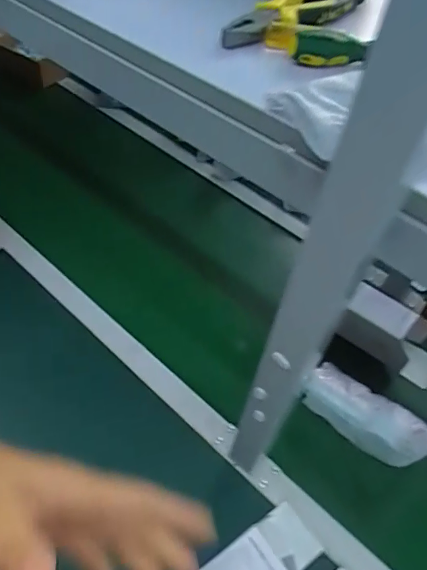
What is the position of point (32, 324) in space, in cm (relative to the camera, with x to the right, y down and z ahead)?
(-31.4, 6.9, 77.6)

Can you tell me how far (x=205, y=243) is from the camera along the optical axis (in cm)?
98.7

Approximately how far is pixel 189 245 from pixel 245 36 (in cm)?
64.2

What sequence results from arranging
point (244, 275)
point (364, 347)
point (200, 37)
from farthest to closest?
1. point (244, 275)
2. point (364, 347)
3. point (200, 37)

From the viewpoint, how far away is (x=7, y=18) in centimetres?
46.4

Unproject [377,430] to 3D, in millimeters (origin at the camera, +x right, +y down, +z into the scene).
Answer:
(223, 198, 622)

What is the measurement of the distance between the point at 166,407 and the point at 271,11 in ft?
1.743

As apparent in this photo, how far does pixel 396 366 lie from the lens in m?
0.719

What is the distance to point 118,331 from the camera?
0.746 meters

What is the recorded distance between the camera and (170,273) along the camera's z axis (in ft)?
3.567

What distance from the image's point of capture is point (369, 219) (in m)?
0.300

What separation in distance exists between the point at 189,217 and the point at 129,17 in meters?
0.513

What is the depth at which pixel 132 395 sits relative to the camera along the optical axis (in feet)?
2.326

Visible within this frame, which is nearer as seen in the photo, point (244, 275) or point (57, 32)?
point (57, 32)

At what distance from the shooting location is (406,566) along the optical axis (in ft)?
2.489

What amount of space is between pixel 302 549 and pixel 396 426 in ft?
0.662

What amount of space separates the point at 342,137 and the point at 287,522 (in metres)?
0.500

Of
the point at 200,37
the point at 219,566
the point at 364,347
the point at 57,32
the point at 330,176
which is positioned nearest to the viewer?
the point at 330,176

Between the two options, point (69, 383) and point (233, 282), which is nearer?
point (69, 383)

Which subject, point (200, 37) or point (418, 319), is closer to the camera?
point (200, 37)

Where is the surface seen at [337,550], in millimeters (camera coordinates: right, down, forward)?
(154, 331, 560)

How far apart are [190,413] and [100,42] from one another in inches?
19.70

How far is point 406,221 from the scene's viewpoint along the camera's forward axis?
29.9cm
